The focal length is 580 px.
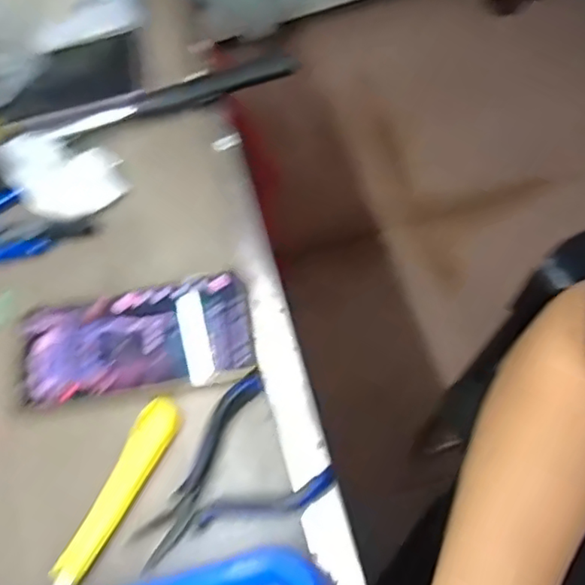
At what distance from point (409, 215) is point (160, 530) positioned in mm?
861

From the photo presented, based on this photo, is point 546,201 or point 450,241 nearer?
point 546,201

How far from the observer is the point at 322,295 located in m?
1.167

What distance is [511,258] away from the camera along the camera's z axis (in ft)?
3.339

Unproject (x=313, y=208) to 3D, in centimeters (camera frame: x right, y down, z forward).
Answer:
(4.4, -17.1, 119.1)

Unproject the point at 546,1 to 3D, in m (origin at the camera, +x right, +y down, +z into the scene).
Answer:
(0.585, -0.672, 1.346)

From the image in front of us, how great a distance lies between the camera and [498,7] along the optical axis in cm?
135.5

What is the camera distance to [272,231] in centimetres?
118.5

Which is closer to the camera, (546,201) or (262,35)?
(546,201)

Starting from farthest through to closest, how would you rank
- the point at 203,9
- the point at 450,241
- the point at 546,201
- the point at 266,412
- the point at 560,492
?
the point at 203,9 > the point at 450,241 > the point at 546,201 > the point at 266,412 > the point at 560,492

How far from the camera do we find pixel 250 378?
0.375 m

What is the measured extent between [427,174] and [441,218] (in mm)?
86

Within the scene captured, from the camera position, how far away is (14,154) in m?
0.445

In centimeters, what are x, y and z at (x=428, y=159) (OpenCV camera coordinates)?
(24.2, -23.8, 104.2)

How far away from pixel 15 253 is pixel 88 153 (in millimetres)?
94

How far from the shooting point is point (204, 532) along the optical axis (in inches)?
13.34

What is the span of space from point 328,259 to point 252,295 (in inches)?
30.88

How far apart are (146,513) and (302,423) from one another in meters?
0.107

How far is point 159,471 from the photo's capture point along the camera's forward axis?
36.0cm

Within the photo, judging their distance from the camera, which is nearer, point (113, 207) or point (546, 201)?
point (113, 207)

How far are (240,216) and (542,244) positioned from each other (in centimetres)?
71.3

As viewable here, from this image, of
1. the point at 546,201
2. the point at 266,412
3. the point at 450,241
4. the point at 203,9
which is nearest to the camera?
the point at 266,412

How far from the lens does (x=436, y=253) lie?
1098 mm
